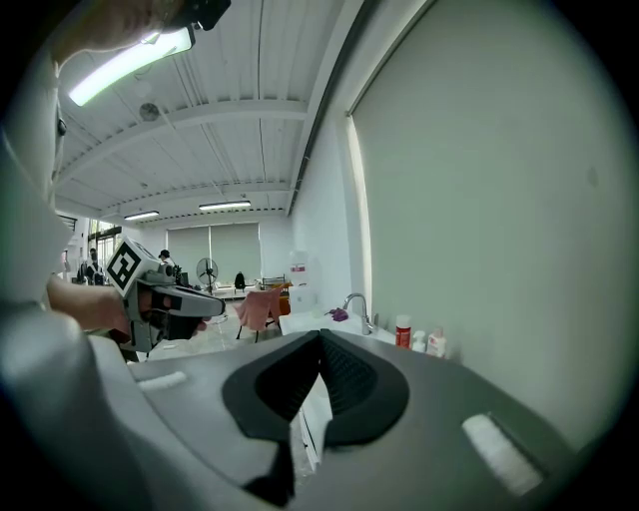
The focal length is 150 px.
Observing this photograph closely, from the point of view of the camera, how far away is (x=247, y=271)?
5.04 meters

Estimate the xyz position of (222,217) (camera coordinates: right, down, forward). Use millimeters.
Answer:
(-3349, -1328, 4602)

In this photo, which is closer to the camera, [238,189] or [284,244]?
[238,189]

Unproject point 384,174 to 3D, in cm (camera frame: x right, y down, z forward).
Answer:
(42.5, -52.9, 86.6)

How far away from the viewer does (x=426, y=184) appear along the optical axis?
1.941ft

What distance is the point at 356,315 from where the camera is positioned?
1.01m

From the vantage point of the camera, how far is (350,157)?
1127 mm

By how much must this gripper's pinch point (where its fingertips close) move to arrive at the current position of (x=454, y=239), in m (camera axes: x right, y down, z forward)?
(0.562, -0.121, 0.389)

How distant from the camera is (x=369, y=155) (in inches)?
38.79

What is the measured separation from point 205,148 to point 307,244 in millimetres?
2263

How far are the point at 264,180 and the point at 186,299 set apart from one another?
11.475 feet

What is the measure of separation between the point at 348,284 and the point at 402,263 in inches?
17.56

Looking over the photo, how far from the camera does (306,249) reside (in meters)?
2.70

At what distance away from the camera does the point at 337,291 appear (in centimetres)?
133.4

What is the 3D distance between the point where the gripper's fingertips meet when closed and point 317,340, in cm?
1.2

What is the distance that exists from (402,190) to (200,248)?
5.96 meters

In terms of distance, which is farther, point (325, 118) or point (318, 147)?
point (318, 147)

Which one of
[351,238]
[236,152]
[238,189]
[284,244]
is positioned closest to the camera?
[351,238]

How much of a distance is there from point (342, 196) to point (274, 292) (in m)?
1.77

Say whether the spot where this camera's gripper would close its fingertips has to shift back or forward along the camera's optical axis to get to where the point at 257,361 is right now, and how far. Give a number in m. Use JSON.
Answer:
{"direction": "back", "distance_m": 0.046}

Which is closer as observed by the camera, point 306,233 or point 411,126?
point 411,126

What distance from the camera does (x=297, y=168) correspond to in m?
2.36

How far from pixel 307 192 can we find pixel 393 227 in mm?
1913

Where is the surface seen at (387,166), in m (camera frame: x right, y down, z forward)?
(0.433, -0.566, 0.827)

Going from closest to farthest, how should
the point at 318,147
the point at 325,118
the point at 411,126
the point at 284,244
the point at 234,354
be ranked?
the point at 234,354
the point at 411,126
the point at 325,118
the point at 318,147
the point at 284,244

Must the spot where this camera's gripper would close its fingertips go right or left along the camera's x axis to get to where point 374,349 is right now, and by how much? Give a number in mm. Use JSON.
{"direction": "right", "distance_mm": 39}

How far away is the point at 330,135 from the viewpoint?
1222 mm
